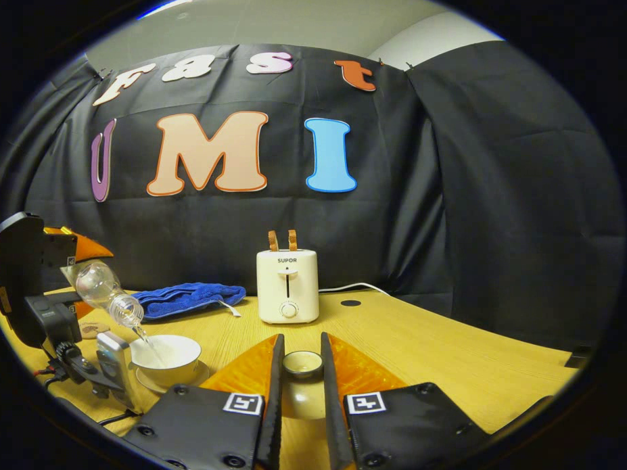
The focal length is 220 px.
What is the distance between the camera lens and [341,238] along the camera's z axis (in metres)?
0.681

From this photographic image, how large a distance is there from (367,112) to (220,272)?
866 millimetres

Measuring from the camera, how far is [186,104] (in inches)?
21.75

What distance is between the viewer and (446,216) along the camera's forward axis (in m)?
0.654

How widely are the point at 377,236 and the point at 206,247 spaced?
1.778 feet

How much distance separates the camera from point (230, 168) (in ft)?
1.984

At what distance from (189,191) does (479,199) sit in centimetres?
89.9

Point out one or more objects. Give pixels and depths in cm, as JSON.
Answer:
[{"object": "folded blue towel", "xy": [185, 297], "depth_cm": 46.8}, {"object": "wooden table", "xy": [447, 358], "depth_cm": 22.1}, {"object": "cream toaster", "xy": [288, 285], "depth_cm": 41.8}, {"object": "teacup lid", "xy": [303, 364], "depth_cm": 11.0}]

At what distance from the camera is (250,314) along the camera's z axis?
1.589ft

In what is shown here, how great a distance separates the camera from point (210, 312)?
0.471 m

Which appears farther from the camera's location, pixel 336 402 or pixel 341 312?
pixel 341 312

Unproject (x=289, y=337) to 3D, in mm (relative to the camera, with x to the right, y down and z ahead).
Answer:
(-44, 213, 359)

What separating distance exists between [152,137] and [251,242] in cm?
55.4

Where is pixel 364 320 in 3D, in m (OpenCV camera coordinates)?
(0.113, 0.212, 0.433)

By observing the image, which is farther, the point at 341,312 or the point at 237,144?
the point at 237,144

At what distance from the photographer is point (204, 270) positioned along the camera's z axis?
0.614 meters

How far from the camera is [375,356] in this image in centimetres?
26.7

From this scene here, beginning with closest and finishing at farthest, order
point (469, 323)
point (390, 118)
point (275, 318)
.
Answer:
point (275, 318) → point (469, 323) → point (390, 118)
